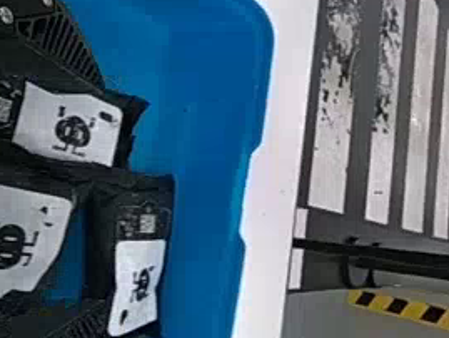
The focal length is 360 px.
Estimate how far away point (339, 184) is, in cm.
212.8
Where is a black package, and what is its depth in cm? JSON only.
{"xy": [4, 208], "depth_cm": 19.1}
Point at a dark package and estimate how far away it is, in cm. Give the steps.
Pixel: (129, 208)
Endpoints: (87, 261), (162, 265)
Apparent size = sqrt((162 - 87)**2 + (265 - 261)**2) = 75 px
Real size ~ 5.9 cm
Distance from the camera = focal length * real size / apparent size = 360 * 5.9 / 75 = 28.3 cm
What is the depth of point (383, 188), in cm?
260.1
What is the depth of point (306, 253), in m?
1.90
